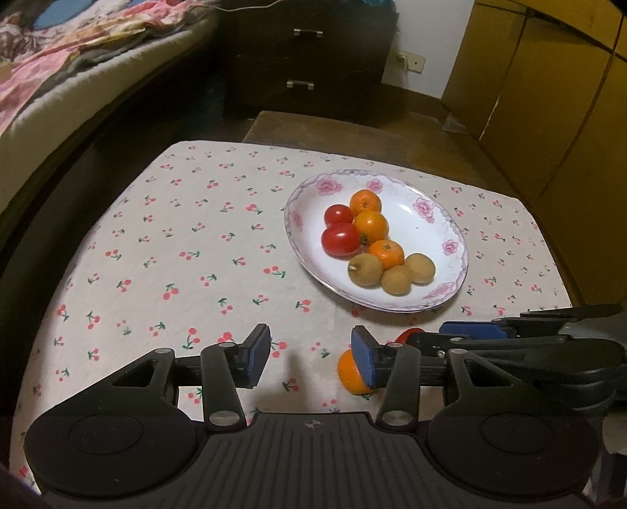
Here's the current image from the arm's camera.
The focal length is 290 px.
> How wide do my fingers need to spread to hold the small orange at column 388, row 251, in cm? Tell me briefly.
Roughly 3.0 cm.
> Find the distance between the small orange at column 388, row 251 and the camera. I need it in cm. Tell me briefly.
The small orange at column 388, row 251 sits about 26.0 cm away.
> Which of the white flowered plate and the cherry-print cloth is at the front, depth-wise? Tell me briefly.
That would be the cherry-print cloth.
